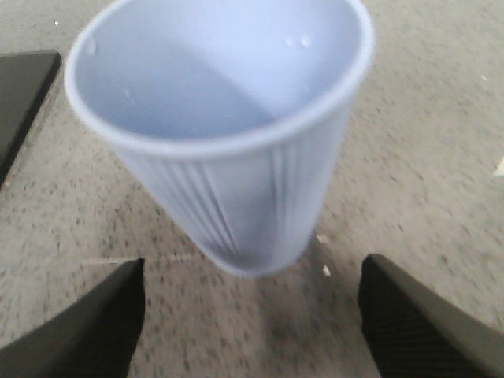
In this image, how far are the gripper's fingertips from the cup?
[A] 6.3 inches
[B] 3.6 inches
Answer: [B] 3.6 inches
